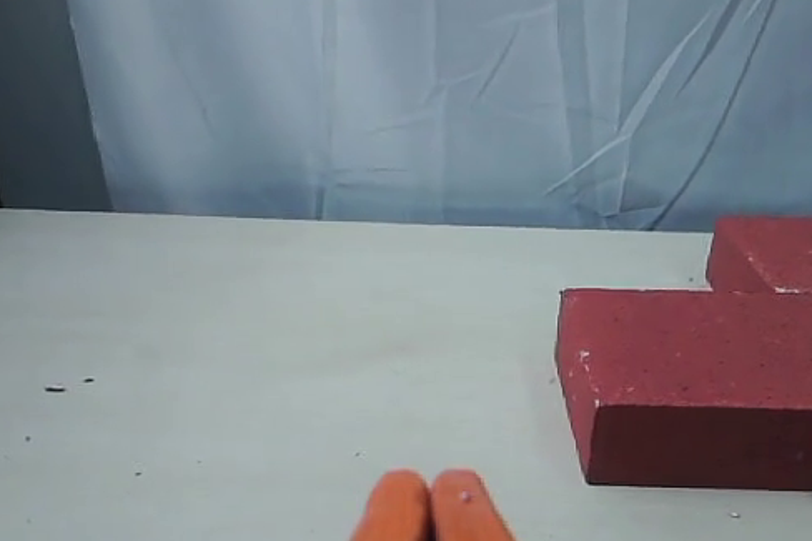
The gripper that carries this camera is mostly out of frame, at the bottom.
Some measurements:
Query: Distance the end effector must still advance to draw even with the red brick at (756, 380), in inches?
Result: Around 10.5 in to go.
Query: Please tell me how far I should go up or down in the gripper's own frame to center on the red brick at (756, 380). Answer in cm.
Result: Move 9.9 cm down.
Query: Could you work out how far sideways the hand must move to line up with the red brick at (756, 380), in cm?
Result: Around 16.3 cm right.
